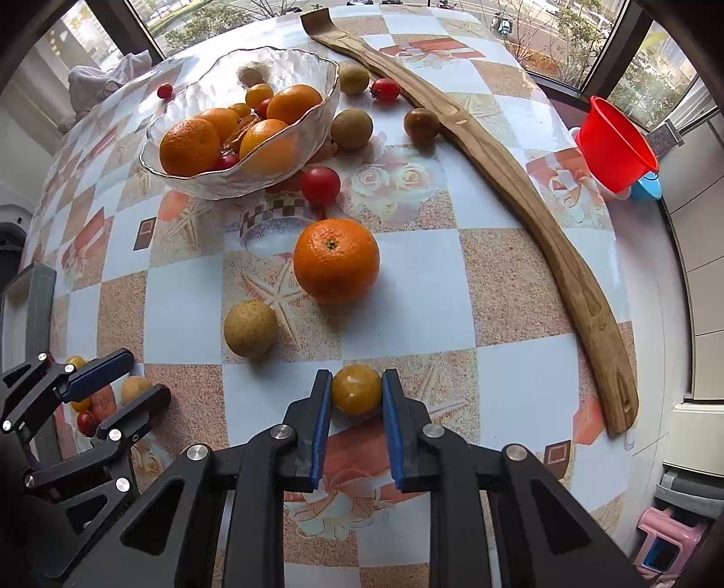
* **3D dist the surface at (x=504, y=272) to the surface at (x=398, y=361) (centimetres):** 7
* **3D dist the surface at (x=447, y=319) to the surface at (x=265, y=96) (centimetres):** 19
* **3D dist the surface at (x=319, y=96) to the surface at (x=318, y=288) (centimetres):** 12
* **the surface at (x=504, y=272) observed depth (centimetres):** 13
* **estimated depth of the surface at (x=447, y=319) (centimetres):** 13
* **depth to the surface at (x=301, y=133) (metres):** 0.11
